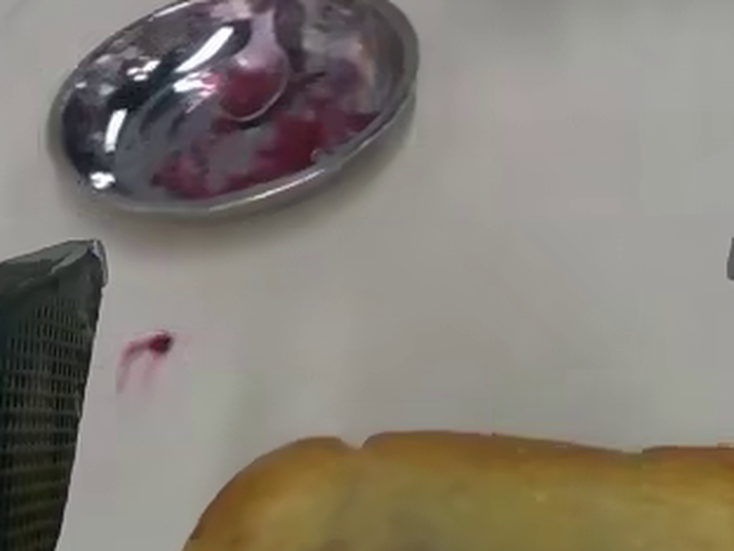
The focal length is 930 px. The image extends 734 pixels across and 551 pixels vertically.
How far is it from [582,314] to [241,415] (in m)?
0.099

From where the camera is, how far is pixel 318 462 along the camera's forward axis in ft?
0.732

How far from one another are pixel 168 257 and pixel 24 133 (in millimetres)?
114

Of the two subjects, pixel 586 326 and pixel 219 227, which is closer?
pixel 586 326

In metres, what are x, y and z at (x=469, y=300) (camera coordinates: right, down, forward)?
(0.030, 0.007, 0.276)

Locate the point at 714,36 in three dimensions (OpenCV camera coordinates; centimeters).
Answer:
(12.9, -8.9, 34.3)

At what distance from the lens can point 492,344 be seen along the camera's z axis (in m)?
0.262

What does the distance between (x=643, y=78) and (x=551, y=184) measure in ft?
0.212

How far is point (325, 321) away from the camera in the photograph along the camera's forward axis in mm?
279

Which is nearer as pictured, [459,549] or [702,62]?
[459,549]

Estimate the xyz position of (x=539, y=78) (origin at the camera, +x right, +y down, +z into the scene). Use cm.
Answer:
(6.4, -7.3, 34.1)

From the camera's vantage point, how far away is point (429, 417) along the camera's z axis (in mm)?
250

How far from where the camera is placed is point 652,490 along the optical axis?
0.666 feet

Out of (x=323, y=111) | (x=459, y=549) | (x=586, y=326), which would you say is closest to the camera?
(x=459, y=549)

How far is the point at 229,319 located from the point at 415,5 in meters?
0.176

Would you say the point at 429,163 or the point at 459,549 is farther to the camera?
the point at 429,163

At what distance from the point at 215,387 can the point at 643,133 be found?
0.164 meters

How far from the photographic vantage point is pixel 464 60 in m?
0.357

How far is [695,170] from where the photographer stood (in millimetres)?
297

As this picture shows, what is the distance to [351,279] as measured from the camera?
28.9 cm

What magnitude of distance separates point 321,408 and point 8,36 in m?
0.284

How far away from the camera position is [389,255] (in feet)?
0.963

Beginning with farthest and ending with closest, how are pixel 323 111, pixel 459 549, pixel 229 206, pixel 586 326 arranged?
pixel 323 111 > pixel 229 206 > pixel 586 326 > pixel 459 549
